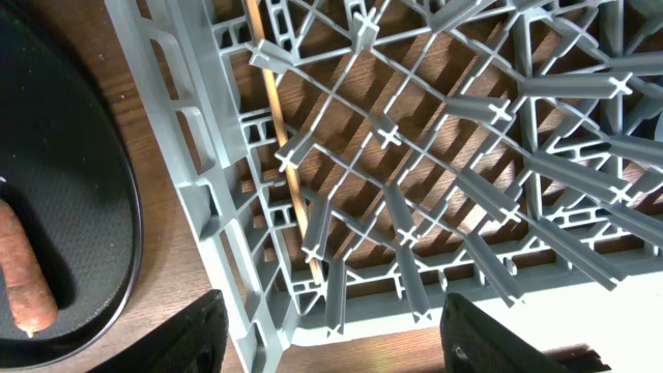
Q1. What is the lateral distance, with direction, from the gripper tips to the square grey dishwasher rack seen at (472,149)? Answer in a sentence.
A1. The side offset from the fingertips to the square grey dishwasher rack seen at (472,149) works out to 109 mm to the right.

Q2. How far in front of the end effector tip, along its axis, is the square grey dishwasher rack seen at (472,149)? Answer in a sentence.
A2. Along the gripper's pointing direction, the square grey dishwasher rack seen at (472,149) lies ahead of the fingertips by 172 mm.

